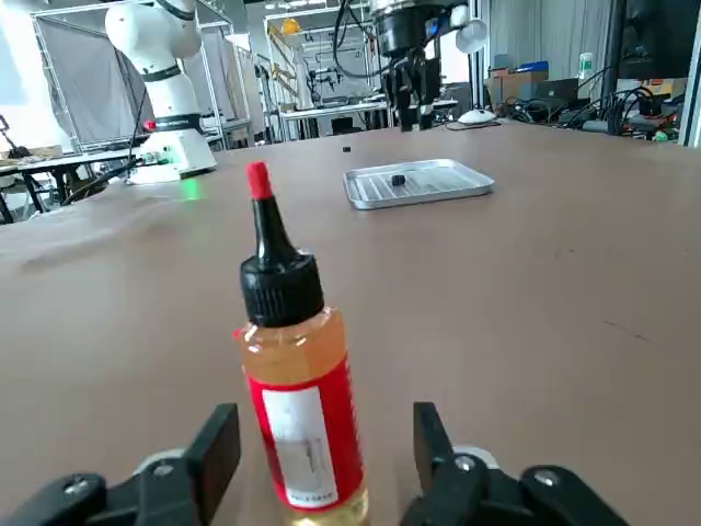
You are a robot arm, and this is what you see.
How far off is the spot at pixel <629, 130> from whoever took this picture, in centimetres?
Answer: 92.3
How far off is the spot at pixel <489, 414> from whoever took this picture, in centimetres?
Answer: 19.6
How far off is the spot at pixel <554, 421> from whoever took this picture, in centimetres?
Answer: 18.7
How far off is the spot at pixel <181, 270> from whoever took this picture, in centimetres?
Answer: 43.2
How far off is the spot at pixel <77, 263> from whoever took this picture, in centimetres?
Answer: 49.9
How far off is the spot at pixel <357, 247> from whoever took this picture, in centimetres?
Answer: 43.5
